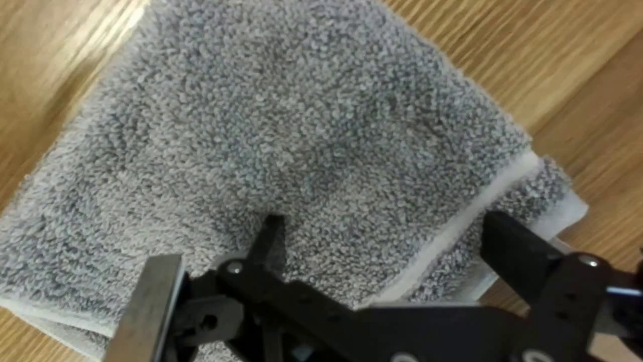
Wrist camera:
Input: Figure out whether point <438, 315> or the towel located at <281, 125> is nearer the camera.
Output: point <438, 315>
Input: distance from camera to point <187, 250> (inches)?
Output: approximately 6.1 in
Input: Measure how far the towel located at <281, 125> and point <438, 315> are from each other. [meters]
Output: approximately 0.085 m
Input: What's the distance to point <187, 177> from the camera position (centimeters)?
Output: approximately 14.5 cm
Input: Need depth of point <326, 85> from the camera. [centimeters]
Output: approximately 13.5 cm
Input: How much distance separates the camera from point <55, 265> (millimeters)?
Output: approximately 151 mm
